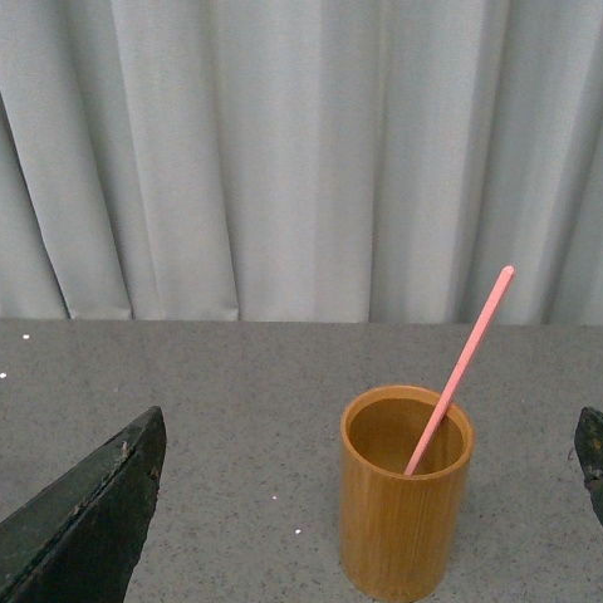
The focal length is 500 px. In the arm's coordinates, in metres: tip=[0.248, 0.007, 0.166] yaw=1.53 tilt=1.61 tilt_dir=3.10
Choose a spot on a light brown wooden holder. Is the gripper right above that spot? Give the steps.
Light brown wooden holder: pixel (406, 508)
Spot straight below the gripper: below the picture
Offset right in the picture ≈ 0.037 m
Offset up in the picture ≈ 0.125 m
Picture right, in the arm's axes = (cos(yaw), sin(yaw)) = (cos(1.53), sin(1.53)) = (0.041, 0.999)
Picture up, in the arm's axes = (-sin(yaw), cos(yaw)) = (-0.999, 0.041)
Move = offset right * picture right + offset up * picture up = 0.037 * (0.041, 0.999) + 0.125 * (-0.999, 0.041) = (-0.123, 0.042) m
Target = tip + move = (0.248, 0.007) + (-0.123, 0.042) = (0.125, 0.049) m
Distance to move = sqrt((-0.123)^2 + 0.042^2) = 0.130 m
Lined up (within 0.02 m)? 0.130 >= 0.02, so no
